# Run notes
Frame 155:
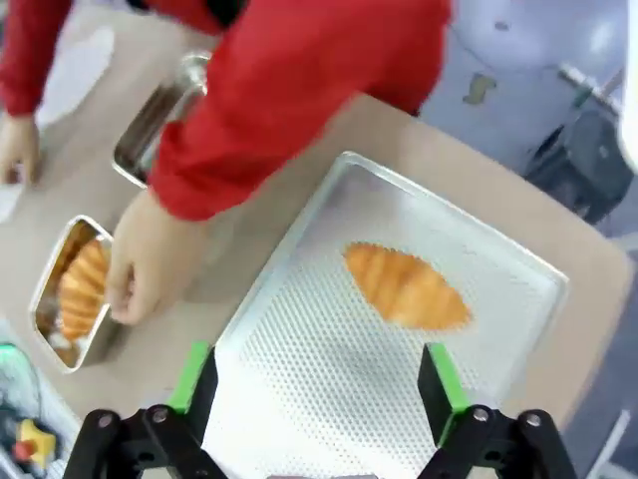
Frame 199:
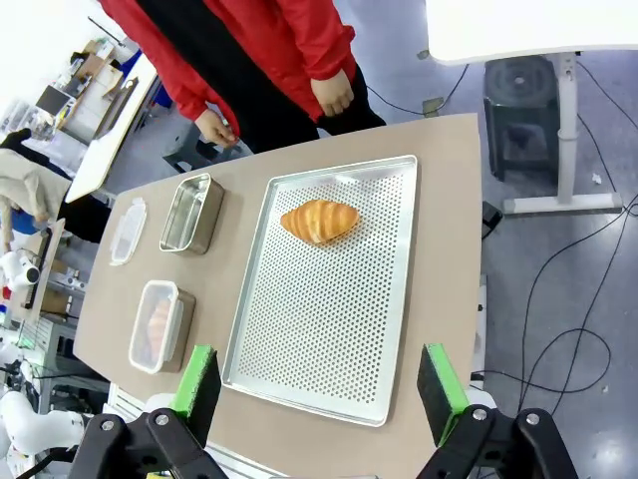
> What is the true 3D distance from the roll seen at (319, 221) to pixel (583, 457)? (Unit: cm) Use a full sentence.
A string stretched from the roll seen at (319, 221) to pixel (583, 457) would measure 117 cm.
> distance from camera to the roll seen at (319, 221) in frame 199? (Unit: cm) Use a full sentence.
In camera coordinates, the roll seen at (319, 221) in frame 199 has a depth of 56 cm.
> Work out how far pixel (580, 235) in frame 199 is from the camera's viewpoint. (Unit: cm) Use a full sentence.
The image puts pixel (580, 235) in frame 199 at a depth of 109 cm.
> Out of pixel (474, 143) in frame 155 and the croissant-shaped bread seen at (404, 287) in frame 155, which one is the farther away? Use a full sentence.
As for pixel (474, 143) in frame 155 and the croissant-shaped bread seen at (404, 287) in frame 155, the farther away is pixel (474, 143) in frame 155.
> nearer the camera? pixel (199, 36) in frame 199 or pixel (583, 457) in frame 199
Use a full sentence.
Between pixel (199, 36) in frame 199 and pixel (583, 457) in frame 199, the lens is nearest to pixel (199, 36) in frame 199.
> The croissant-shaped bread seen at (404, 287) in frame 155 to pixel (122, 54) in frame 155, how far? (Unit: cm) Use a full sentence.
The straight-line distance between the croissant-shaped bread seen at (404, 287) in frame 155 and pixel (122, 54) in frame 155 is 61 cm.
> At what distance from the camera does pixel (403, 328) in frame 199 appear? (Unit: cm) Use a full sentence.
Measured from the camera, pixel (403, 328) in frame 199 is 47 cm away.
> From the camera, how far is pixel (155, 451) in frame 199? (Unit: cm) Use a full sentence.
The range from the camera to pixel (155, 451) in frame 199 is 8 cm.
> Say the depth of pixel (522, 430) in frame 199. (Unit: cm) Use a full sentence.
The image puts pixel (522, 430) in frame 199 at a depth of 8 cm.
